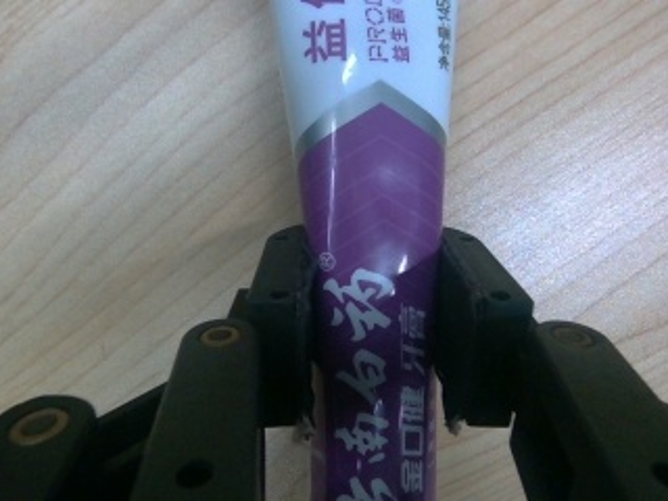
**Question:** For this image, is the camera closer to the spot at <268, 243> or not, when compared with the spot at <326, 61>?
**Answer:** nope

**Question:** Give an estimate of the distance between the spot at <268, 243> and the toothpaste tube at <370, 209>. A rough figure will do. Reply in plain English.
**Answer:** roughly 0.03 m

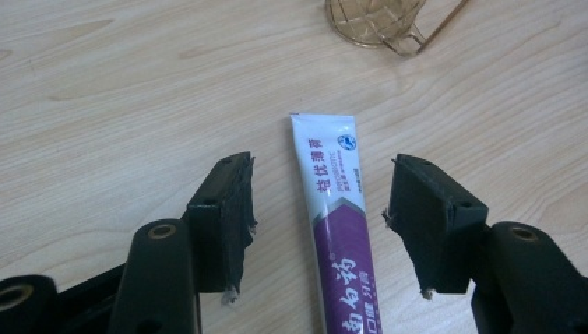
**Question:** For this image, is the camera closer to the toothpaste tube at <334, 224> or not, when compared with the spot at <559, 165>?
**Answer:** yep

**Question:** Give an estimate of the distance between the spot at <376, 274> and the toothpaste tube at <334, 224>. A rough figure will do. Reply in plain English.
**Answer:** roughly 0.05 m

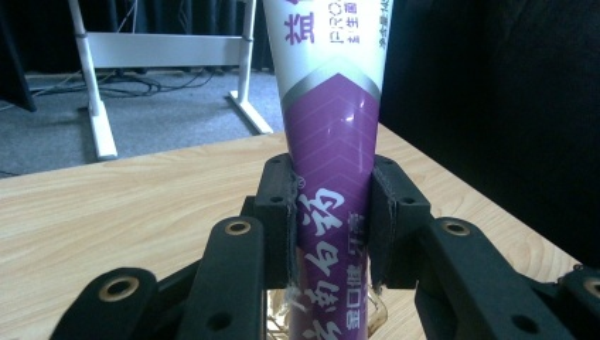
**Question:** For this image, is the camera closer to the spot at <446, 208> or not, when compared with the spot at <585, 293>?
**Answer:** nope

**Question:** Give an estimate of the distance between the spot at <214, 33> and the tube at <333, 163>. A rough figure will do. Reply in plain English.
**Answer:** roughly 2.05 m

